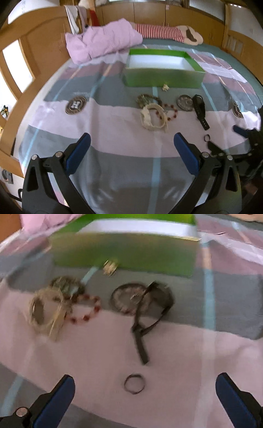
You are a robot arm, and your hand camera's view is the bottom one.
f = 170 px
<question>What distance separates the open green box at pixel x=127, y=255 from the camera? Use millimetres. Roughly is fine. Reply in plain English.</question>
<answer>It's 270 mm away.</answer>
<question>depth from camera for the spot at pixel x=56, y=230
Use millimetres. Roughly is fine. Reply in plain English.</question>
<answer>Close to 509 mm.</answer>
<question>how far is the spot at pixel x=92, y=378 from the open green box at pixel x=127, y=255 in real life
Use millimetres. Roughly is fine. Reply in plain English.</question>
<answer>My estimate is 200 mm.</answer>
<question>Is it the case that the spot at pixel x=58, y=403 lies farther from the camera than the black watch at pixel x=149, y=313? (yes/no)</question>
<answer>No</answer>
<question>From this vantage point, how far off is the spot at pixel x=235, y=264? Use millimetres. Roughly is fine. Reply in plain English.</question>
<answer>Depth: 289 mm.</answer>
